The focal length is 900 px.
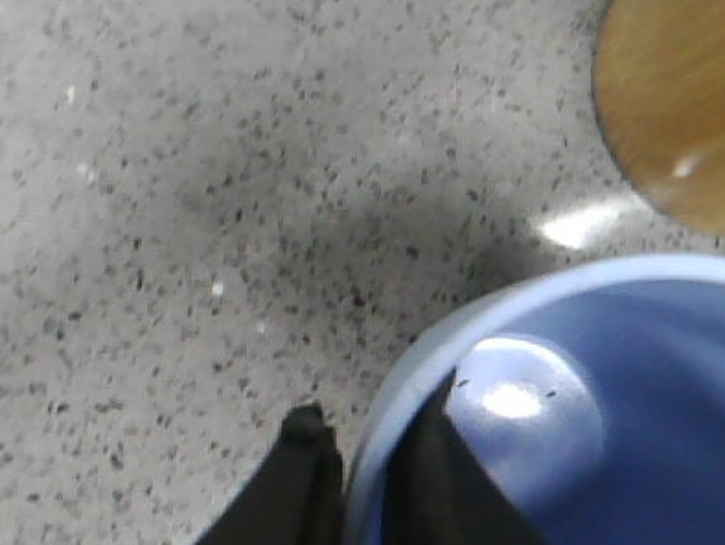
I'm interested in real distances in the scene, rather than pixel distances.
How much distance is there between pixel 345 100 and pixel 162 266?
60mm

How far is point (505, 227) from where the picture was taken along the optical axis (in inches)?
8.62

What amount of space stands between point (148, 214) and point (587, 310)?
109 millimetres

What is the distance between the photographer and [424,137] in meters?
0.220

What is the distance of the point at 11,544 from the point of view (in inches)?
8.49

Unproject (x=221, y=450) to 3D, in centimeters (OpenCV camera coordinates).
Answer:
(-3.4, 4.3, 21.7)

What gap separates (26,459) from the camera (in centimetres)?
21.6

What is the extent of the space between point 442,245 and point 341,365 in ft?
0.125

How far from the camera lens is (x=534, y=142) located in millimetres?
220

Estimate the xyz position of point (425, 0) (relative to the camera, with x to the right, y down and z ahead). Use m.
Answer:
(0.016, -0.066, 0.221)

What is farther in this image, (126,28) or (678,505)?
(126,28)

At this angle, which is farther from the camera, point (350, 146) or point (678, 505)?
point (350, 146)

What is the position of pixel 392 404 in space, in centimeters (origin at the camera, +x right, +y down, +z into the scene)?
(0.4, 1.6, 10.7)

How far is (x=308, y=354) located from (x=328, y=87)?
0.213 ft

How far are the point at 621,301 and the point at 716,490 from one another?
0.037m

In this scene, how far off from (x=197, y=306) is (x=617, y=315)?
10.4 centimetres

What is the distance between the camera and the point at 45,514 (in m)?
0.216

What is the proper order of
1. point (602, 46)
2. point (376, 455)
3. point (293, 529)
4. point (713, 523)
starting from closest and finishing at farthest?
point (293, 529)
point (376, 455)
point (713, 523)
point (602, 46)

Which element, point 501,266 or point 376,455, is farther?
point 501,266

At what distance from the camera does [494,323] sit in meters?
0.108

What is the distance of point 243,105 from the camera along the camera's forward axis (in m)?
0.219

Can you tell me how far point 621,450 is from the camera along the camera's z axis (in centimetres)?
18.2

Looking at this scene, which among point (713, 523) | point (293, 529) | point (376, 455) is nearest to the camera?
point (293, 529)
